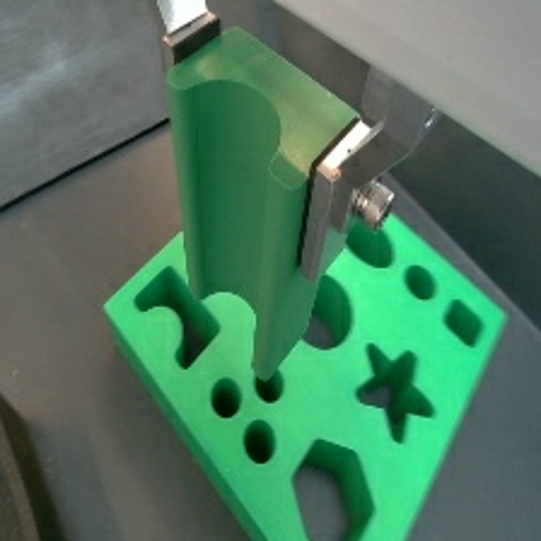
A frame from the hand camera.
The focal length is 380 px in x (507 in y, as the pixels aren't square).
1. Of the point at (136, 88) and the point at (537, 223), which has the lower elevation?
the point at (136, 88)
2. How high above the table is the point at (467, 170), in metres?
~0.051 m
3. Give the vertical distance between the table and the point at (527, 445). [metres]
~0.000 m
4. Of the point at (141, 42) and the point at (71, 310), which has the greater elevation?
the point at (141, 42)
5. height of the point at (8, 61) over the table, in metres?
~0.071 m
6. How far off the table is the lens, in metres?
~0.304 m
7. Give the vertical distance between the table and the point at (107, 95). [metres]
~0.034 m
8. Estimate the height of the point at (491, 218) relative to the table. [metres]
~0.036 m
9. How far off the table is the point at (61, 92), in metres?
~0.046 m
